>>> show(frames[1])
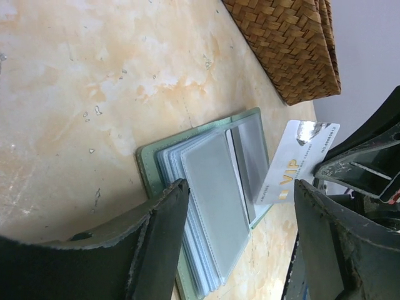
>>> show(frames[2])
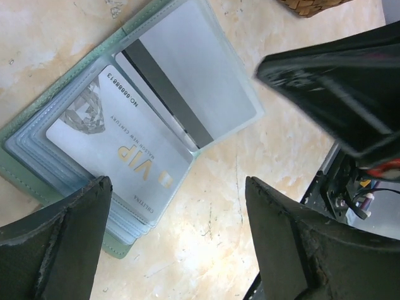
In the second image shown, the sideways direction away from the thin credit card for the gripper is right.
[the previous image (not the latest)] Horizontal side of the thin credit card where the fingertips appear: left
